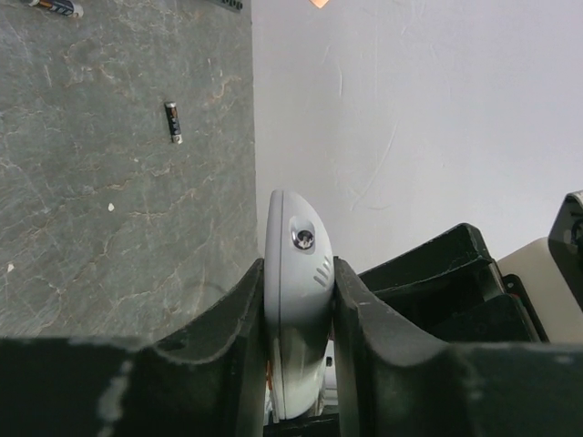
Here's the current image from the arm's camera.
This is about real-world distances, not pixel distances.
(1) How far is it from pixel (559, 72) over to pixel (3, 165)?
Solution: 86.1 cm
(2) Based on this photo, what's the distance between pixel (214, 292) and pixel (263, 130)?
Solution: ~39.1 cm
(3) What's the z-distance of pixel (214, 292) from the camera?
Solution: Pixel (214, 292) sits about 54.2 cm away.
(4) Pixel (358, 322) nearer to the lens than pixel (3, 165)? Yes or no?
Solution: yes
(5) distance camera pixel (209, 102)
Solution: It's roughly 52.1 cm from the lens.
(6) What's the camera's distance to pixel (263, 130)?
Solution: It's about 80.8 cm away.
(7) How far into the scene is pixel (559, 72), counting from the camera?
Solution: The camera is 71.0 cm from pixel (559, 72).
